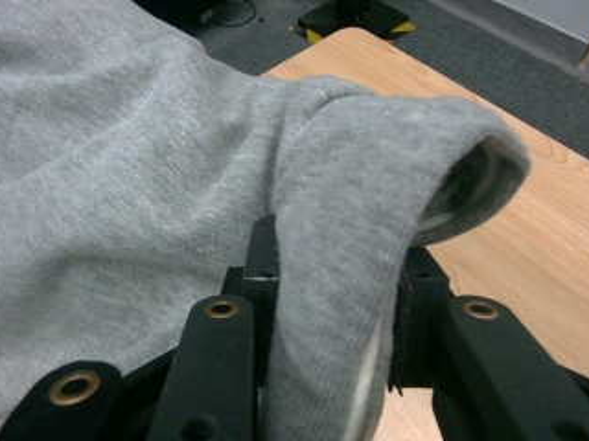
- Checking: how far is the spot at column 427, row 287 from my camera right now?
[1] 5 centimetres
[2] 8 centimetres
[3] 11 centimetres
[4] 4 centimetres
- [2] 8 centimetres
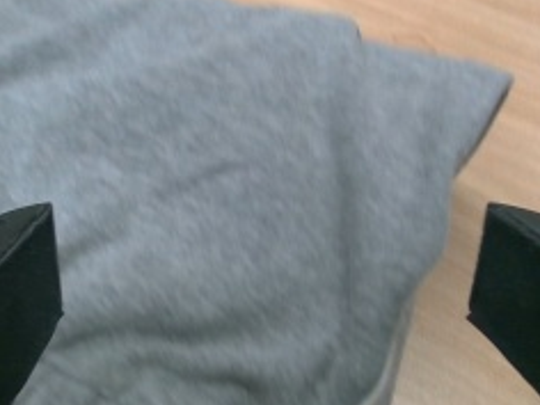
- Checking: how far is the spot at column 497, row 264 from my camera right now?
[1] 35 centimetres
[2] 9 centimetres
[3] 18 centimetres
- [2] 9 centimetres
